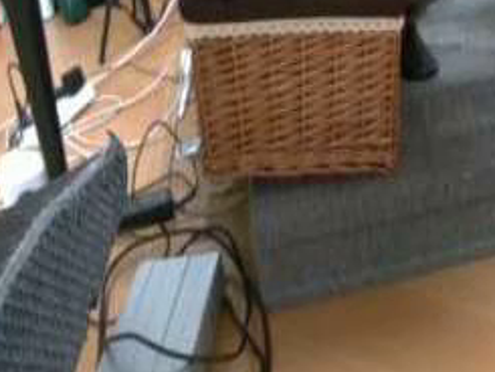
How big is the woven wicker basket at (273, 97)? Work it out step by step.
Actual size: about 28.8 cm
Edge pixels: (199, 97), (399, 97)
Apparent size = 399 - 199 = 200 px
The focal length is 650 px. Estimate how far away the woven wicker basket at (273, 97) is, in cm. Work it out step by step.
Distance from the camera = focal length * actual size / apparent size = 650 * 28.8 / 200 = 93.6 cm
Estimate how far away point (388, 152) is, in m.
0.98
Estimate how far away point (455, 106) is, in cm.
112.1
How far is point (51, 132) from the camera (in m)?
0.97
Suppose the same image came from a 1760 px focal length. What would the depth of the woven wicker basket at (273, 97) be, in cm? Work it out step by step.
Distance from the camera = focal length * actual size / apparent size = 1760 * 28.8 / 200 = 253.4 cm
